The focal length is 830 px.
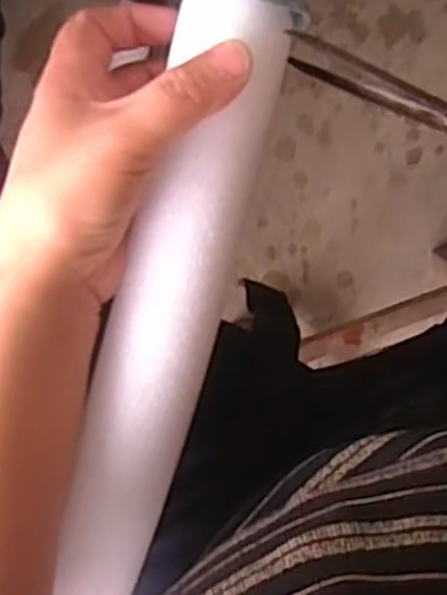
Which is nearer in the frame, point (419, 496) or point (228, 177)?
point (419, 496)

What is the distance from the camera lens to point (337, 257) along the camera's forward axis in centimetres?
99.8

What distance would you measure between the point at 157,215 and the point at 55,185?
42 millimetres

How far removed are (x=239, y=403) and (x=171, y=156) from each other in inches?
11.21

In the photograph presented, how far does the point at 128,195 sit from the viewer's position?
0.30m

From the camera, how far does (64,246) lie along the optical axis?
0.30m

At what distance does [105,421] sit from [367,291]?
702mm

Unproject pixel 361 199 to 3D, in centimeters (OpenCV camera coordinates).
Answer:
(16.7, -11.8, 98.4)

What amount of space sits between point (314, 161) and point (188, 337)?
27.22 inches

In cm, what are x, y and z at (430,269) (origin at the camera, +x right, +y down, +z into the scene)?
(24.9, -3.4, 97.6)

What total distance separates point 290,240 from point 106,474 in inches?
27.00

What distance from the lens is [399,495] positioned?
0.24 meters

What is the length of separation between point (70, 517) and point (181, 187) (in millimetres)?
145

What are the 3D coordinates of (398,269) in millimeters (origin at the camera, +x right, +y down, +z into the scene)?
(213, -35, 991)

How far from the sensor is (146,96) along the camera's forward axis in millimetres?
300

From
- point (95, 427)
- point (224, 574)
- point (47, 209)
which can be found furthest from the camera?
point (95, 427)

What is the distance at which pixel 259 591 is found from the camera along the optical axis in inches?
8.64

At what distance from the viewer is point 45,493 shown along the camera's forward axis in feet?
1.09

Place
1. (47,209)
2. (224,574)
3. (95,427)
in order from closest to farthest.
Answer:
(224,574)
(47,209)
(95,427)

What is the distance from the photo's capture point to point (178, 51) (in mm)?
328

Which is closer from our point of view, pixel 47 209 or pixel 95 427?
pixel 47 209

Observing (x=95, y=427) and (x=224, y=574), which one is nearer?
(x=224, y=574)

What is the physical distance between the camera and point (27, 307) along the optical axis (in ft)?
0.98
